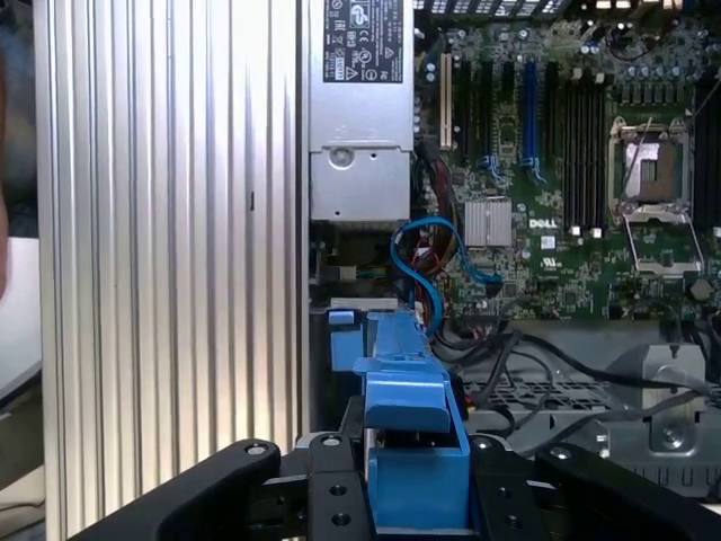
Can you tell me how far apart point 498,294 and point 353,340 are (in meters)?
0.193

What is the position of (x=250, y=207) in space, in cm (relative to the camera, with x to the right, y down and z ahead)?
(-10.9, -6.8, 44.6)

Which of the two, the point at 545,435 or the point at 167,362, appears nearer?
the point at 545,435

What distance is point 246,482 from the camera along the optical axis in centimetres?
10.4

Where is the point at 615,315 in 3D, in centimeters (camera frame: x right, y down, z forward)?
(24.8, 3.7, 42.9)

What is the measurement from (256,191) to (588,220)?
322 millimetres

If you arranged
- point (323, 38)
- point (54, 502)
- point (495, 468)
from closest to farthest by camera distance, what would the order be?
point (495, 468)
point (323, 38)
point (54, 502)

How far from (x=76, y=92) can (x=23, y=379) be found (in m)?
0.321

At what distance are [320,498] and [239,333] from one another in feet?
1.218

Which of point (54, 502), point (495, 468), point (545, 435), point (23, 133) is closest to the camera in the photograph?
point (495, 468)

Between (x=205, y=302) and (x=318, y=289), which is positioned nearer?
(x=318, y=289)

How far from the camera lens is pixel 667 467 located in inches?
13.88

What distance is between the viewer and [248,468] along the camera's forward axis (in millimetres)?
105

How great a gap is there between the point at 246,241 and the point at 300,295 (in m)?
0.179

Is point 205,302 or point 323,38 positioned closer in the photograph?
point 323,38

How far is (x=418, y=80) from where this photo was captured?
1.358 feet

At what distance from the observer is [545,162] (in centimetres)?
42.2

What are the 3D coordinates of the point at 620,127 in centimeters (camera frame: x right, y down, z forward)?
(24.8, -14.2, 42.1)

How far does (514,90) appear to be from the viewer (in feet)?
1.372

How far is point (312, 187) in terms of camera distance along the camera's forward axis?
281 mm

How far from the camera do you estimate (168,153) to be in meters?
0.439

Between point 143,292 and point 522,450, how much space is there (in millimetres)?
376

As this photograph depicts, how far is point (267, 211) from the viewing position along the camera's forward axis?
1.455 feet
